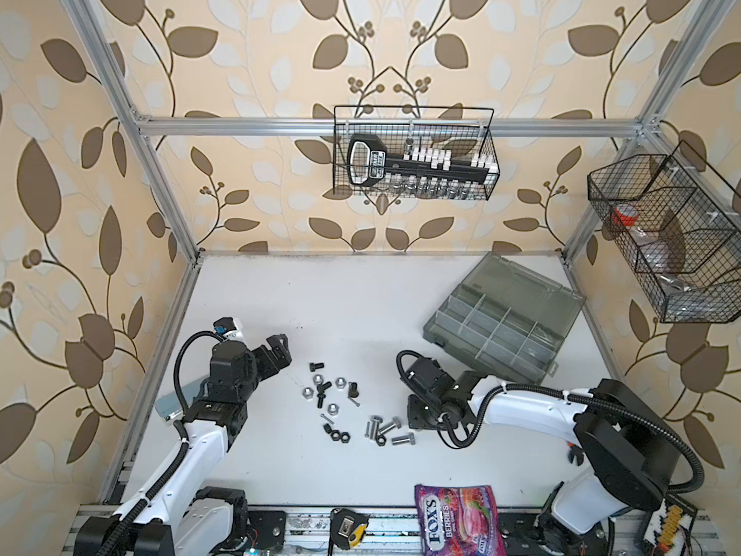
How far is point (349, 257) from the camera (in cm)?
122.5
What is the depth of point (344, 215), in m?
1.148
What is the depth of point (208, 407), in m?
0.630
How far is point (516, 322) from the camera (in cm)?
104.9
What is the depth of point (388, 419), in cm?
89.2
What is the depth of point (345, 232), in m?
1.204
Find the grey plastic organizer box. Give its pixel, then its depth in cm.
(506, 319), 105.9 cm
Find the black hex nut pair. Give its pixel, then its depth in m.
(336, 435), 0.879 m
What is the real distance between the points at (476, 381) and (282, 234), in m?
0.781
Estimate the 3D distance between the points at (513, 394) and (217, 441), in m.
0.434
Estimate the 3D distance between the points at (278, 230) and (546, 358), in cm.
81.9
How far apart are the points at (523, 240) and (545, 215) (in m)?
0.103
